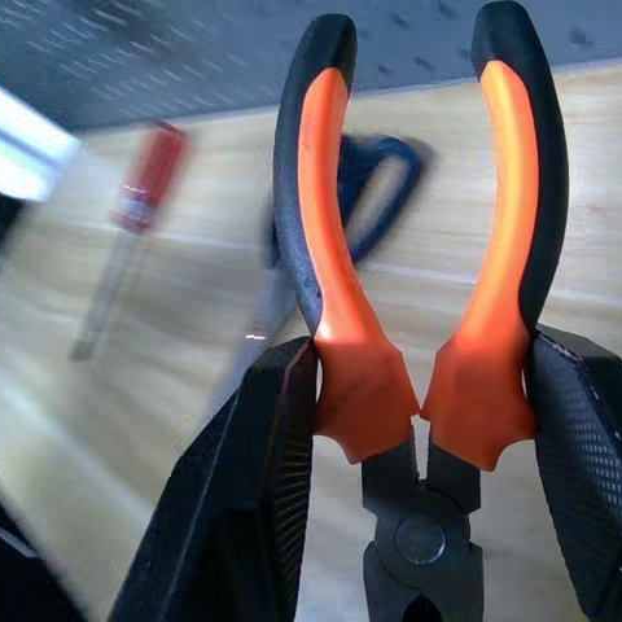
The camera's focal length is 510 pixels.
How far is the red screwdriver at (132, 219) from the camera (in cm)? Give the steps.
Real span: about 18.6 cm
Edges: (73, 358), (172, 127)
Apparent span = sqrt((172 - 73)^2 + (358 - 127)^2) = 251 px
Depth = focal length * real span / apparent span = 510 * 18.6 / 251 = 37.8 cm
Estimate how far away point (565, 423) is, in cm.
7.7
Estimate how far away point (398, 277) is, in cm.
22.2
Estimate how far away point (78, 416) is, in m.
0.330
